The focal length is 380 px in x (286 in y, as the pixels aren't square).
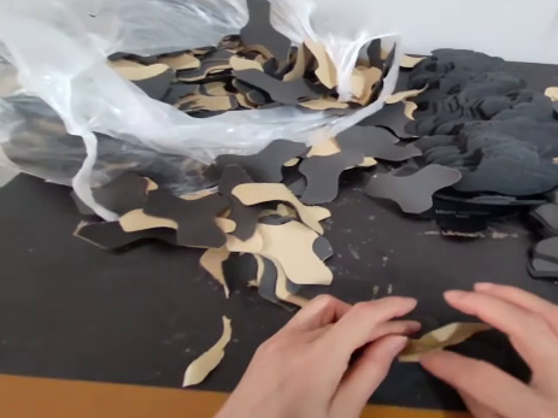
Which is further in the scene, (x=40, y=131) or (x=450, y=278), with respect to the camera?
(x=40, y=131)

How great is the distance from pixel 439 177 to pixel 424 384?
19.7 centimetres

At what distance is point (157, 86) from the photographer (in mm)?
337

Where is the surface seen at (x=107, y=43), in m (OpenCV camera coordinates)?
(-0.128, -0.168, 0.312)

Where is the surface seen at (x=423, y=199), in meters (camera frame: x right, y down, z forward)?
(0.124, -0.009, 0.318)

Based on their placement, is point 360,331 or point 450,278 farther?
point 450,278

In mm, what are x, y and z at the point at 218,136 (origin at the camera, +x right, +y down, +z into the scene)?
(-50, -83, 341)

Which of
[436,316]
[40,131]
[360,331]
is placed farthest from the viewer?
[40,131]

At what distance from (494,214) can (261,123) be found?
24.4 cm

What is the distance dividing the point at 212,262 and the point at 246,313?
2.19 inches

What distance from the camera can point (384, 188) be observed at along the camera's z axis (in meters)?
0.338

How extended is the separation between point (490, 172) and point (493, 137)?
49mm

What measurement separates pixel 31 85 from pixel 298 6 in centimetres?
25.0

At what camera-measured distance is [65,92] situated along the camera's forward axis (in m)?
0.306

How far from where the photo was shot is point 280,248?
0.314m

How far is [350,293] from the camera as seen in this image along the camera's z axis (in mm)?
303

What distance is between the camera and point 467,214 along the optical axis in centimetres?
31.9

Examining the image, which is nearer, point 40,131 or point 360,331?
point 360,331

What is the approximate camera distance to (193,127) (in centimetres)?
32.3

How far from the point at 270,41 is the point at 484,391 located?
1.394 ft

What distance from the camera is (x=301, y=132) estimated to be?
393 millimetres

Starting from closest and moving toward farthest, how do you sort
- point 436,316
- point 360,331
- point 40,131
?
1. point 360,331
2. point 436,316
3. point 40,131

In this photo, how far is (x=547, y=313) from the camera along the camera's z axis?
0.616ft
